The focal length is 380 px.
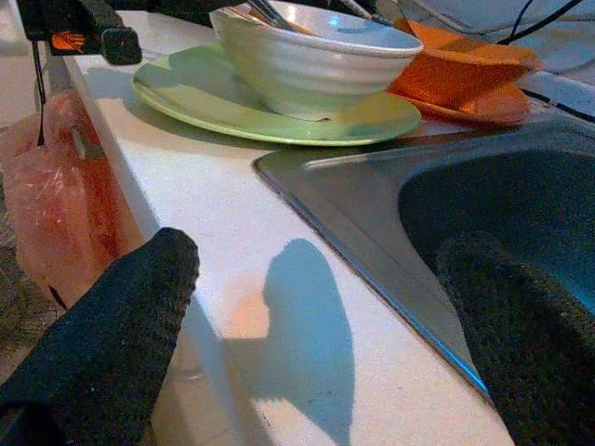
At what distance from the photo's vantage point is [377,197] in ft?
0.715

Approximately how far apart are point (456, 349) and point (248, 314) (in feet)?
0.247

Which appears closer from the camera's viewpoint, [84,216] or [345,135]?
[345,135]

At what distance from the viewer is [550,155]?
367mm

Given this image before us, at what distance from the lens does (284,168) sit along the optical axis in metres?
0.224

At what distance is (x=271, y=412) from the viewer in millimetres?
107

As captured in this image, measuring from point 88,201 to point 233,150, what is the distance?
297mm

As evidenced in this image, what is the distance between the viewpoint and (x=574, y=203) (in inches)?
15.15

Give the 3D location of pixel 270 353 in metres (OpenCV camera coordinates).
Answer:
(-0.009, 0.045, 0.123)

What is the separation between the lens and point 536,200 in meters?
0.385

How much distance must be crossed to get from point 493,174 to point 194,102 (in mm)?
267

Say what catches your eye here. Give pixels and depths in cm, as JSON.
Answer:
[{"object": "green plate", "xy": [278, 119], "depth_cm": 27.4}]

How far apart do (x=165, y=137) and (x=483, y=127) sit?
0.298 m

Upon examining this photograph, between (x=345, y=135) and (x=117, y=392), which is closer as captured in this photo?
(x=117, y=392)

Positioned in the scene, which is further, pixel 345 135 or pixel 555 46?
pixel 555 46

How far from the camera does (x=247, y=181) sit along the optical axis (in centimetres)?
20.8

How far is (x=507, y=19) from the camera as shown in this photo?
50.8 cm

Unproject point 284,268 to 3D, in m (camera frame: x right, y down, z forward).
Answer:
(-0.006, 0.021, 0.157)
